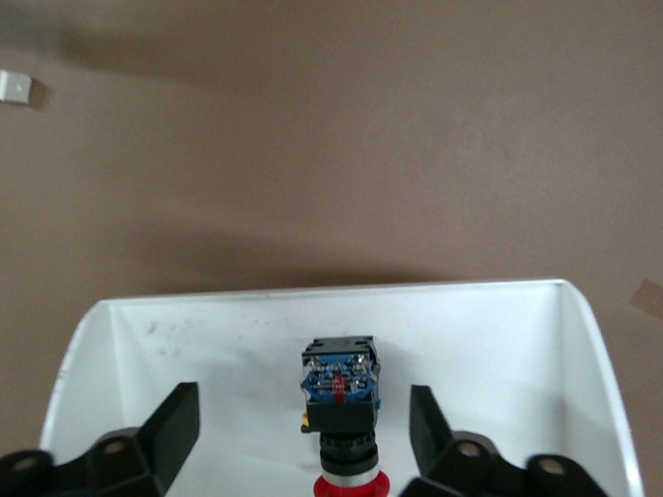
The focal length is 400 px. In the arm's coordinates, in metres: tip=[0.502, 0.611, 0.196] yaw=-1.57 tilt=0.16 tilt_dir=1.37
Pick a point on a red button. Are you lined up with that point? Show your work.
Red button: pixel (340, 399)
Where the gripper would land: (320, 368)
Gap right in the image ≈ 0.009 m
Gap up in the image ≈ -0.014 m
Image right, in the arm's axes = (cos(yaw), sin(yaw)) = (cos(-1.57), sin(-1.57)) = (0.001, -1.000)
Image up, in the arm's axes = (-sin(yaw), cos(yaw)) = (1.000, 0.001)
Move = gap right × image right + gap up × image up = 0.009 × (0.001, -1.000) + (-0.014) × (1.000, 0.001) = (-0.014, -0.009) m
Goal = tip + move = (0.502, 0.611) + (-0.014, -0.009) = (0.488, 0.602) m
Length of the move = √((-0.014)² + (-0.009)²) = 0.017 m
Lined up (within 0.02 m)? 0.017 < 0.02, so yes
